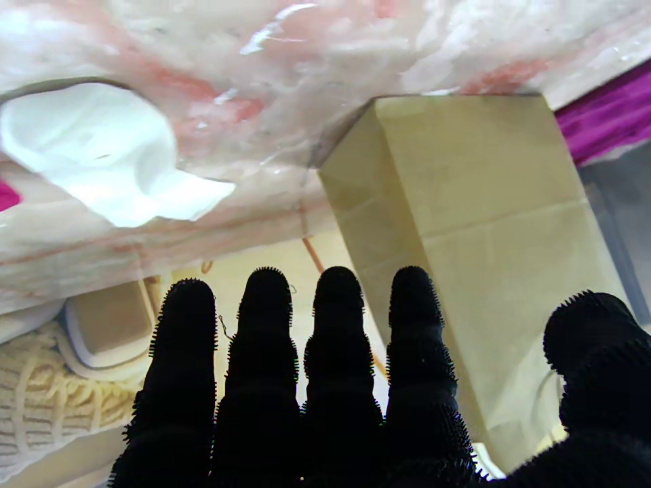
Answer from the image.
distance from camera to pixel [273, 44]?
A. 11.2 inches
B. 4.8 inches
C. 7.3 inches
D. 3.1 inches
C
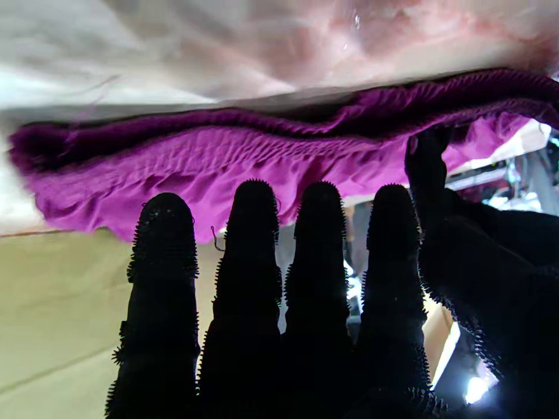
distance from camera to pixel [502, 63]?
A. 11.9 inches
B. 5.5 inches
B
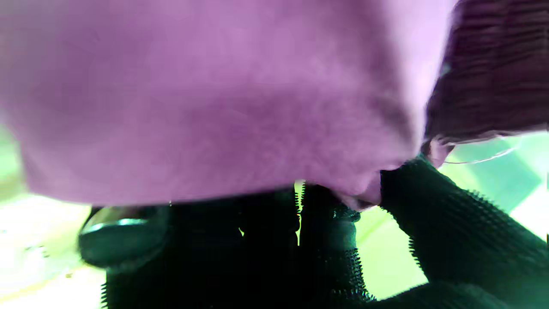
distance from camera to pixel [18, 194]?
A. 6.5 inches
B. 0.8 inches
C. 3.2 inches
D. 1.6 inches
C
